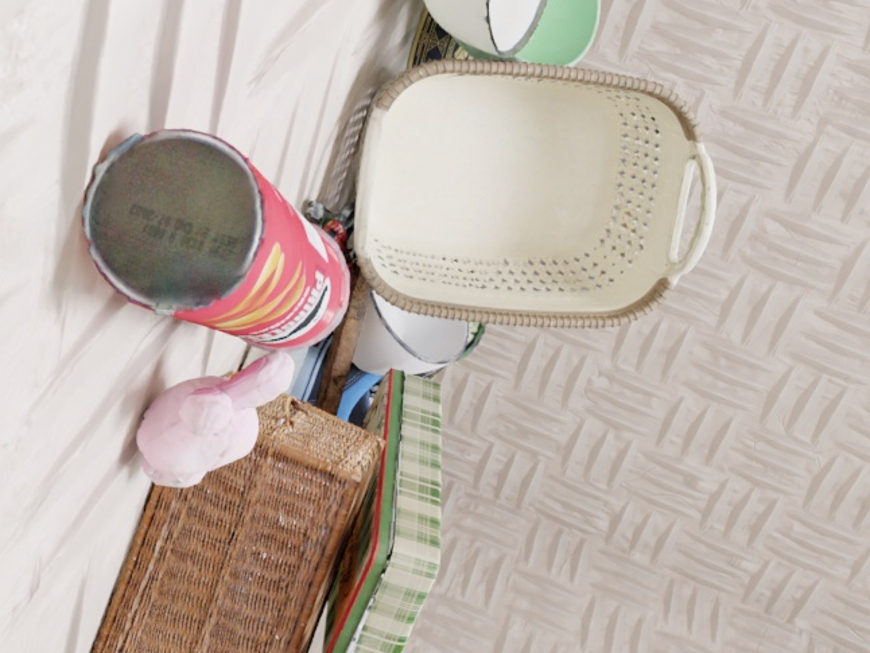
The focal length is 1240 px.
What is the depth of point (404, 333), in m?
1.06
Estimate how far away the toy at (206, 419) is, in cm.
62.5
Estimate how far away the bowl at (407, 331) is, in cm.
99.3
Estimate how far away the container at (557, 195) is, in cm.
89.0
